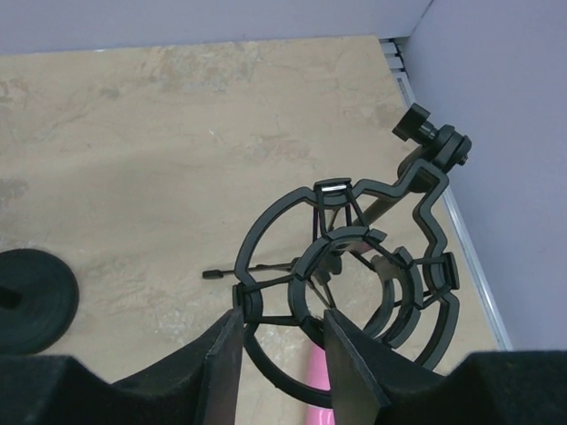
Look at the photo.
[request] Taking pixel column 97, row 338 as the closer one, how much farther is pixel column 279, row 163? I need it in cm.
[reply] 10.9cm.
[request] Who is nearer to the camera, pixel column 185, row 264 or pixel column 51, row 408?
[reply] Pixel column 51, row 408.
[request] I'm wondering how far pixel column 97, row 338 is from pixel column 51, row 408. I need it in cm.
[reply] 42.3cm.
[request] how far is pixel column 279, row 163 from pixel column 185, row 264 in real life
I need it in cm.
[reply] 17.4cm.
